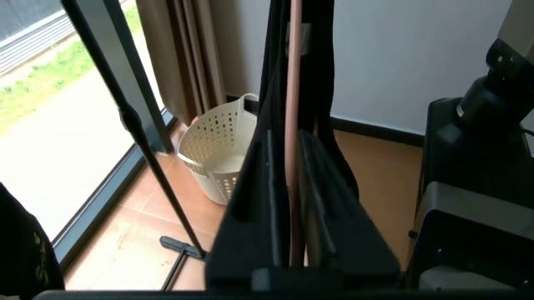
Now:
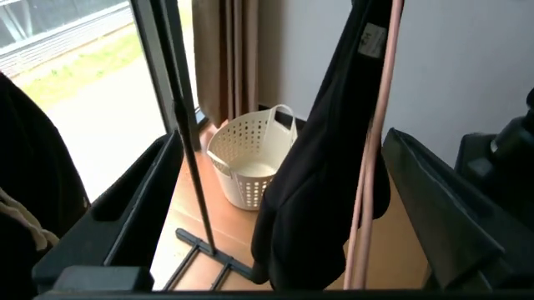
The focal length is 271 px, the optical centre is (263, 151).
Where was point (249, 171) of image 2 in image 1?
[227, 165]
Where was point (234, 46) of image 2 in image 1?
[190, 38]
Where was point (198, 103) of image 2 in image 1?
[164, 104]
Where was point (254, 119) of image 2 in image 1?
[223, 112]
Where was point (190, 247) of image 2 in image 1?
[177, 254]
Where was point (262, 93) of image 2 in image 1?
[228, 83]
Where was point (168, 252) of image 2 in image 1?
[156, 263]
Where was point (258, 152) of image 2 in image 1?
[233, 145]
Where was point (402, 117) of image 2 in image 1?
[371, 88]
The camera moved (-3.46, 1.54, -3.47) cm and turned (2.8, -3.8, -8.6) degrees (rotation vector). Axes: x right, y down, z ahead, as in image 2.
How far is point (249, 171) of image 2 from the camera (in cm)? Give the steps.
In image 1: (227, 165)
Lens distortion: small
Without the rotation = (227, 165) rotated by (-2.8, 3.8, 8.6) degrees = (242, 174)
Shift in x = 242 - 249 = -7 px, too small to triangulate
Depth ~ 142.2 cm
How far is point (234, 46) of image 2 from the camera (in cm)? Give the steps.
In image 1: (190, 38)
Lens distortion: small
Without the rotation = (190, 38) rotated by (-2.8, 3.8, 8.6) degrees = (226, 47)
Shift in x = 226 - 234 = -8 px, too small to triangulate
Depth ~ 125.6 cm
